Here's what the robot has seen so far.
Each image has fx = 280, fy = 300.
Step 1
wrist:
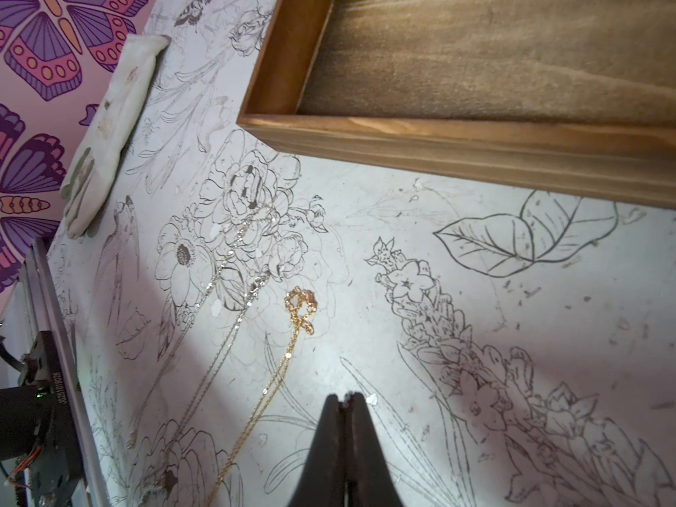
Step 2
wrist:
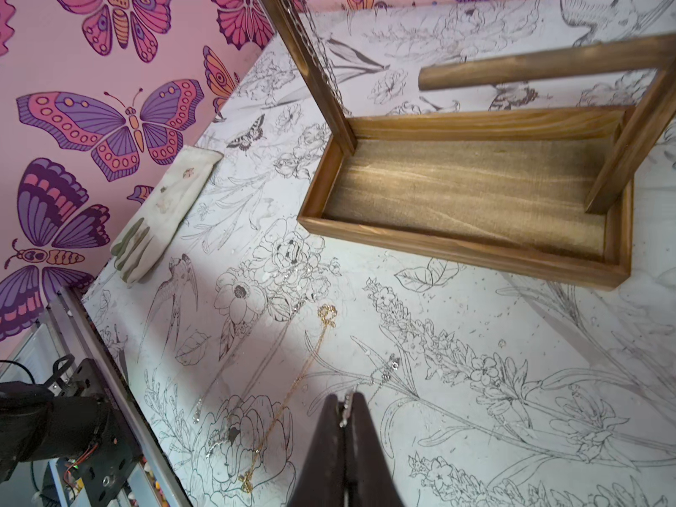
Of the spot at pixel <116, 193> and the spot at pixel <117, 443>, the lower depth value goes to the spot at pixel <117, 443>.
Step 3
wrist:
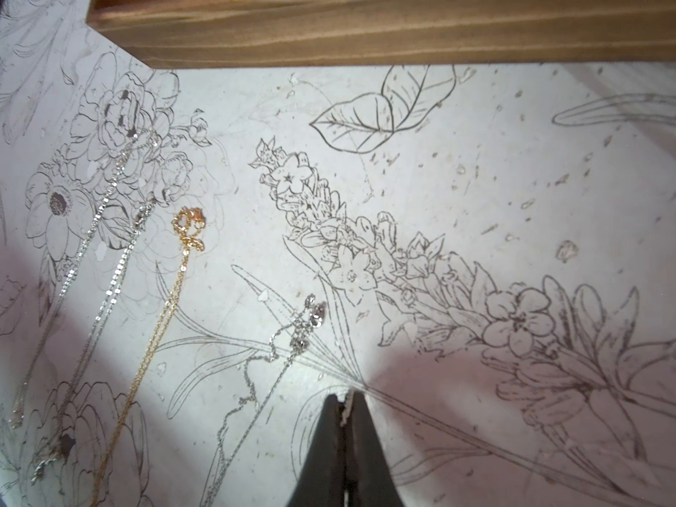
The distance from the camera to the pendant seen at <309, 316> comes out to 5.0 in.
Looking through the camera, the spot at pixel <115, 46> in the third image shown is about 8.0 in away.
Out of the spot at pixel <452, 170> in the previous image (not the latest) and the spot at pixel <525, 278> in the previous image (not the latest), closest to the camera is the spot at pixel <525, 278> in the previous image (not the latest).
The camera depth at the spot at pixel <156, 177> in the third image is 6.9 in.
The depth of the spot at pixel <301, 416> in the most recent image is 4.9 in.
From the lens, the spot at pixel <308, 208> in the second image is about 13.9 in away.
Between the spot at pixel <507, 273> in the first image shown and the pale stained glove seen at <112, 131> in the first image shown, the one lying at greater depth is the pale stained glove seen at <112, 131> in the first image shown.
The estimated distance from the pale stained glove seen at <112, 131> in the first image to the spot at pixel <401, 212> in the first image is 15.7 in.
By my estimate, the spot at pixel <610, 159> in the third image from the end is 3.1 in from the camera.
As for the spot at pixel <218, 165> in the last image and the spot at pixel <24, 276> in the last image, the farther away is the spot at pixel <24, 276> in the last image.
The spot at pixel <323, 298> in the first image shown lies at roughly 6.4 in from the camera.
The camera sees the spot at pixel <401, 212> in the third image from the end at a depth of 5.8 in.
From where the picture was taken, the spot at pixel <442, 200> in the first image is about 5.4 in away.
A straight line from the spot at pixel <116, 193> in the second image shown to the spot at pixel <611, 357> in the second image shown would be 30.5 in long.
